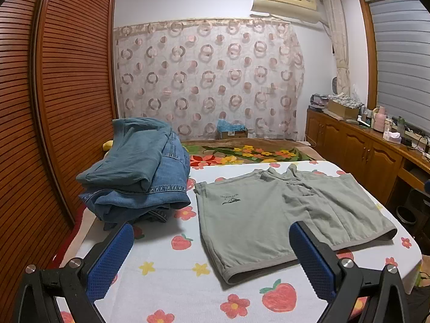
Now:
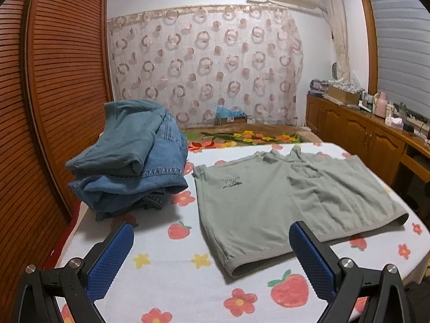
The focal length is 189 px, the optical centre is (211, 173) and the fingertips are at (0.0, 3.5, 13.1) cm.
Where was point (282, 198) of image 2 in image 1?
[277, 214]
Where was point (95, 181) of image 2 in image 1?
[106, 195]
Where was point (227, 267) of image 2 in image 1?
[223, 276]
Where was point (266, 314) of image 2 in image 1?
[258, 317]
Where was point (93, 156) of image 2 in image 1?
[104, 172]
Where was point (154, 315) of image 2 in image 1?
[159, 316]
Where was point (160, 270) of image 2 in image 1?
[164, 276]
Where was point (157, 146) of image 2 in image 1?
[163, 164]
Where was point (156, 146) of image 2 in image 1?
[162, 164]
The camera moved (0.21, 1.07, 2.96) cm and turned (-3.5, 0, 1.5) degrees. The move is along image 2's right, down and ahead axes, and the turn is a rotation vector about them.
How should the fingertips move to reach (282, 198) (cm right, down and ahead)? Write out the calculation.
Match in image 1: (277, 214)
Lens distortion: small
With the camera's turn undone = (277, 214) rotated by (3.5, 0, -1.5) degrees = (277, 200)
Shift in x = 277 − 282 = -5 px, too small to triangulate
Estimated depth ≈ 29.7 cm
Right of the camera ≈ 11.9 cm
Down from the camera ≈ 4.2 cm
Offset = (right, down, depth) − fingertips = (11.9, 4.2, 29.7) − (0.0, 3.5, 13.1) = (11.9, 0.7, 16.6) cm
Between the fingers? no
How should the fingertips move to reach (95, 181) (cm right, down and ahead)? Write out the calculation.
Match in image 1: (106, 195)
Lens distortion: too large to triangulate
Estimated depth ≈ 22.8 cm
Right of the camera ≈ -16.2 cm
Down from the camera ≈ 1.2 cm
Offset = (right, down, depth) − fingertips = (-16.2, 1.2, 22.8) − (0.0, 3.5, 13.1) = (-16.2, -2.3, 9.7) cm
Between the fingers? no
